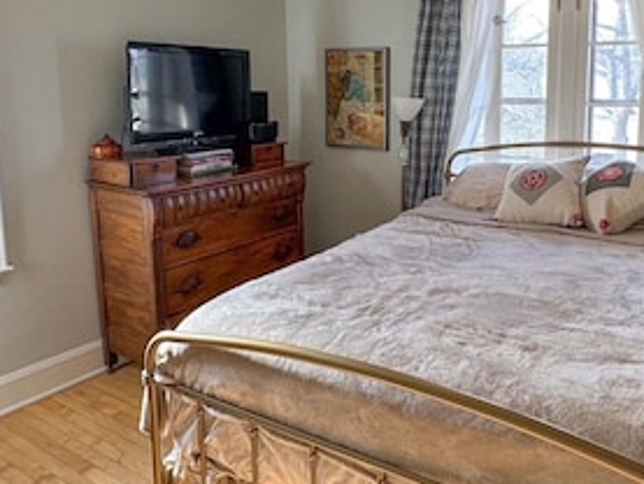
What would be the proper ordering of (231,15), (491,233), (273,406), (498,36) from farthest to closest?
(231,15) > (498,36) > (491,233) > (273,406)

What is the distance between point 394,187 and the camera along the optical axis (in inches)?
156

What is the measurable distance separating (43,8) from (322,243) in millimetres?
2345

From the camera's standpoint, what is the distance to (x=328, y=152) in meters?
4.21

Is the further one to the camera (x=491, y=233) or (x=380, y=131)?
(x=380, y=131)

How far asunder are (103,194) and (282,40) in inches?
69.3

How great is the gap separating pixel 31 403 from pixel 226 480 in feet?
5.80

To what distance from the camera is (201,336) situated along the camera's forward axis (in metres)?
1.73

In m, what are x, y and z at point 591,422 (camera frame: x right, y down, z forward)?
(0.56, 0.36, 1.22)

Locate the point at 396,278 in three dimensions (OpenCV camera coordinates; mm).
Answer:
(270, 113, 2080)

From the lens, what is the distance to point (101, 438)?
2.85 m

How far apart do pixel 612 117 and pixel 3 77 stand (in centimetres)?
303

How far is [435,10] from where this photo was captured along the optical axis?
3349 millimetres

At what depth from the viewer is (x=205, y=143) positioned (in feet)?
11.7

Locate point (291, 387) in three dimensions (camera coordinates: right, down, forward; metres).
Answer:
(-0.06, 0.34, 1.54)

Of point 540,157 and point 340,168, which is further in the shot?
point 340,168

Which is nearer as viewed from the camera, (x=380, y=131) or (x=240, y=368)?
(x=240, y=368)

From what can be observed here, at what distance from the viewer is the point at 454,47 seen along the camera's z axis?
3321mm

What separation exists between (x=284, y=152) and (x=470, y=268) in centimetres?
222

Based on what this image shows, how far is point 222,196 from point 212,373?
1.73m

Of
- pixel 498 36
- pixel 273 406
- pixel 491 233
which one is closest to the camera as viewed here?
pixel 273 406

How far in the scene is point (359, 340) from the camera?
5.31 ft

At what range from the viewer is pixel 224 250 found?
3.43m
